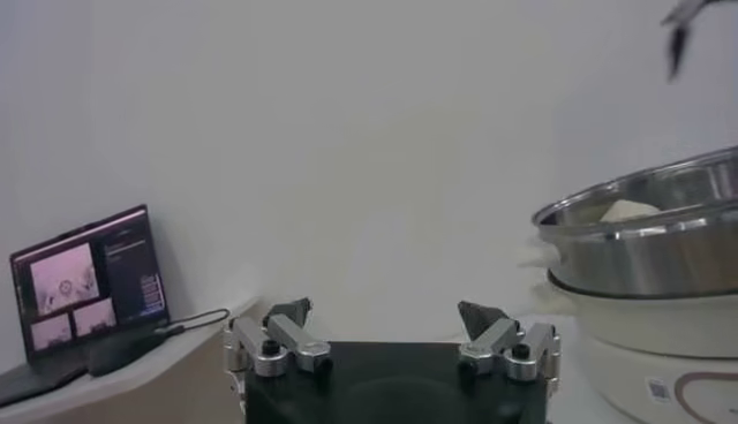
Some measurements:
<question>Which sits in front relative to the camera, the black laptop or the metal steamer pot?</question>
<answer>metal steamer pot</answer>
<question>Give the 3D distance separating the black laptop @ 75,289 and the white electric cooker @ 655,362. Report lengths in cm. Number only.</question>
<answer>105.2</answer>
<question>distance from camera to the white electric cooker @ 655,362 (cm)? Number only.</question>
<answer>34.2</answer>
